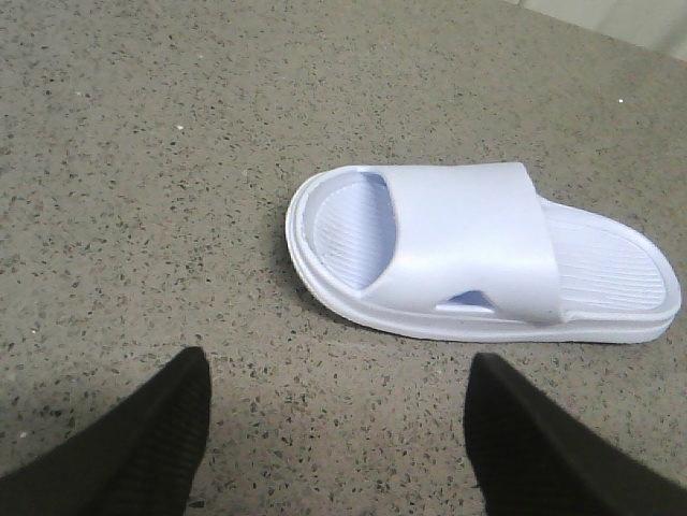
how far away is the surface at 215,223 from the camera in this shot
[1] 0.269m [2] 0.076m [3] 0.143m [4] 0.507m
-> 1
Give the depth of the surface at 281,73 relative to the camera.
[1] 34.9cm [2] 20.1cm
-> 1
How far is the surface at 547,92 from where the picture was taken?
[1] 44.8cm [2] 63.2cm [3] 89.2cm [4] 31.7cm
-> 1
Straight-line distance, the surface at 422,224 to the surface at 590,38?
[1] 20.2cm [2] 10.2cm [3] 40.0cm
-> 3
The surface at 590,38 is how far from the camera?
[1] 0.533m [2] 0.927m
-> 1
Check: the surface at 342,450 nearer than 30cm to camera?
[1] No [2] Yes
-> 2
